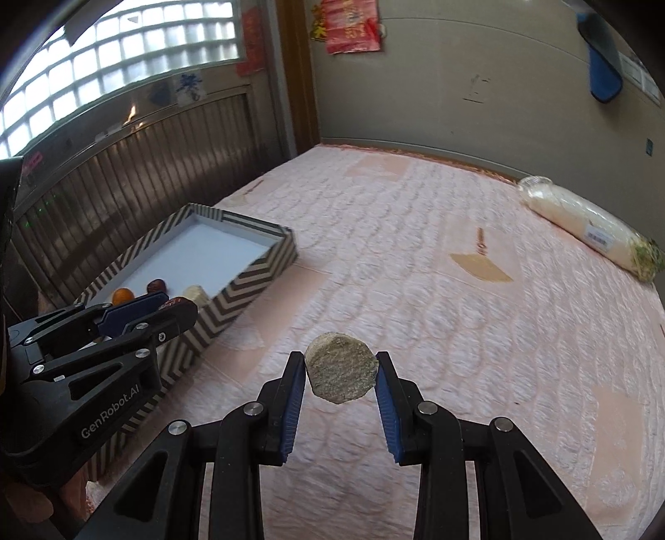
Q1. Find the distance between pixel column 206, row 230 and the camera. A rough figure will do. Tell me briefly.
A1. Roughly 0.33 meters.

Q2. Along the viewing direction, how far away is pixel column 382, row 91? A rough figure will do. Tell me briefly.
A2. It's roughly 0.52 meters from the lens.

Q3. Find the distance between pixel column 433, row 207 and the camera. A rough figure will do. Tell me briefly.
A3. Approximately 0.33 meters.

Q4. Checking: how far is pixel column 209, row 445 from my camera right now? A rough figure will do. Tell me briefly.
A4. It's about 0.06 meters away.

